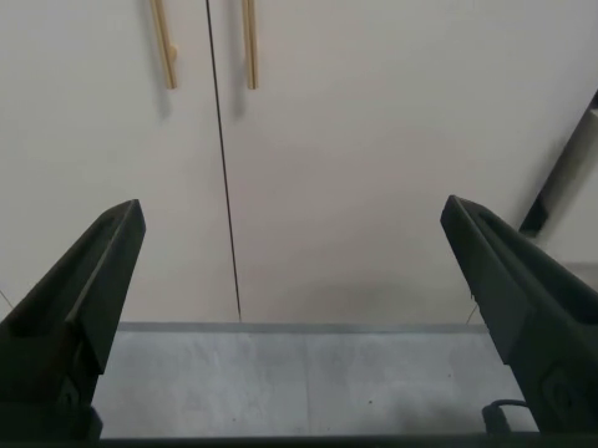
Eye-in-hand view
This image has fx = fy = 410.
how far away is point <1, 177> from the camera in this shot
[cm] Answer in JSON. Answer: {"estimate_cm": 48.3}
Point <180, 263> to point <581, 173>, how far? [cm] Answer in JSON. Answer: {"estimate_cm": 54.6}
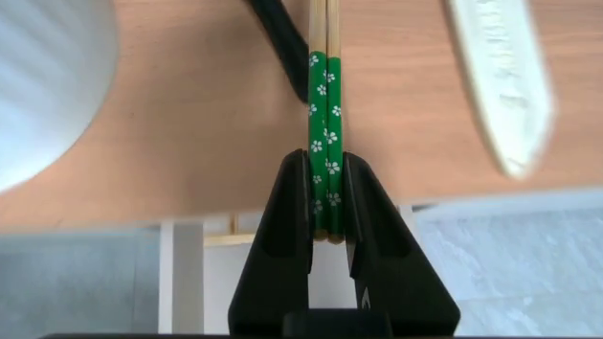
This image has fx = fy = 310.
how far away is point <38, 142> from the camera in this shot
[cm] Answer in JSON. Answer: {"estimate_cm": 15.3}
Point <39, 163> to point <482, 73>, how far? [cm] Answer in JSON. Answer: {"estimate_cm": 27.3}
